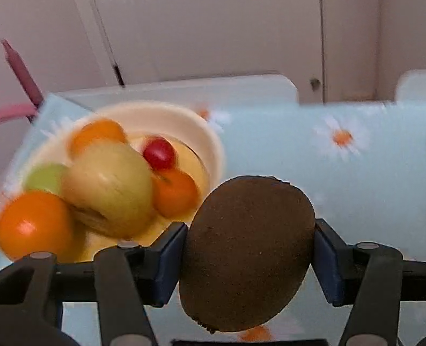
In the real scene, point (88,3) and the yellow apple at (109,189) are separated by one hundred twenty centimetres, point to point.
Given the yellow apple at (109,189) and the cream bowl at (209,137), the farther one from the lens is the cream bowl.
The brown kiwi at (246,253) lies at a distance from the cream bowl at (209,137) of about twenty-three centimetres.
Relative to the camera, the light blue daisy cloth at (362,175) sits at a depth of thirty-three centimetres.
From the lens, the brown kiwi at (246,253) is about thirteen centimetres away.
